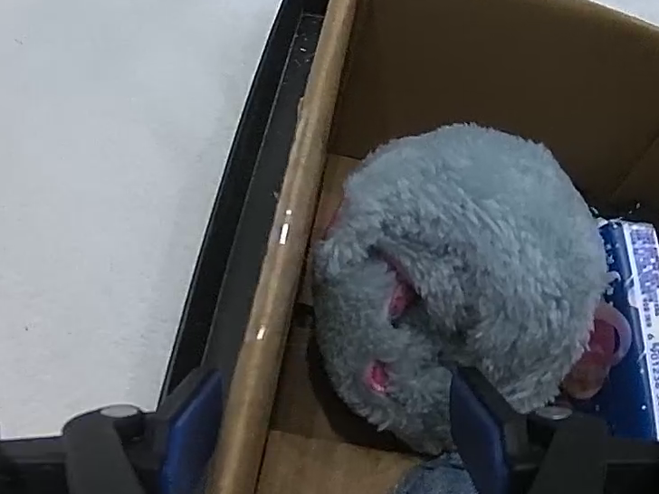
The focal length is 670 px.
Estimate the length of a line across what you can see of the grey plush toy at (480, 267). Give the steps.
Physical span ≈ 7.7 cm
Edge pixels: (316, 341), (595, 217)
Apparent span = √((595 − 316)² + (341 − 217)²) = 305 px
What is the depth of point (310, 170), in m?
0.14
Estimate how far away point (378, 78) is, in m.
0.23
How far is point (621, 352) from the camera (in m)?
0.17
